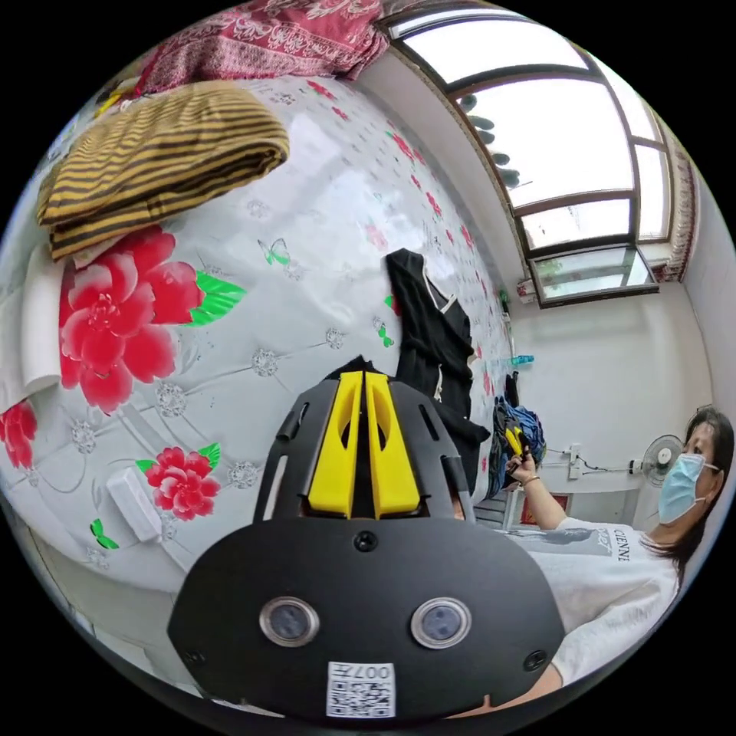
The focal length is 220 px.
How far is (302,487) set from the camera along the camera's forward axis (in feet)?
0.209

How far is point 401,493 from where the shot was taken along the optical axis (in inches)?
2.56

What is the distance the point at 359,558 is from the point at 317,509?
2.3 centimetres

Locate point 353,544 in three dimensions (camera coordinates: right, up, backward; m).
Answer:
(-0.005, -0.043, -0.045)

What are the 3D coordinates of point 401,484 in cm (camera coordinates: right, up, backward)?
(1.0, -3.7, -6.8)

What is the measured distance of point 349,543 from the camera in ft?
0.149

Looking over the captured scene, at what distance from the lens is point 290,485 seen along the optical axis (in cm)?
6.4

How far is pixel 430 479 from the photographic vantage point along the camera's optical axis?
6.8 cm

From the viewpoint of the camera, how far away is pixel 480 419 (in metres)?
0.728

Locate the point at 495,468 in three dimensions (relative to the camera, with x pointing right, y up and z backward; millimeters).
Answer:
(522, -394, -776)

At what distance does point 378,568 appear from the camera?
40 mm

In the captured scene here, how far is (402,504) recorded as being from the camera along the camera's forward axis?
6.2 cm

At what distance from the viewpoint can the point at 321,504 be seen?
60 millimetres
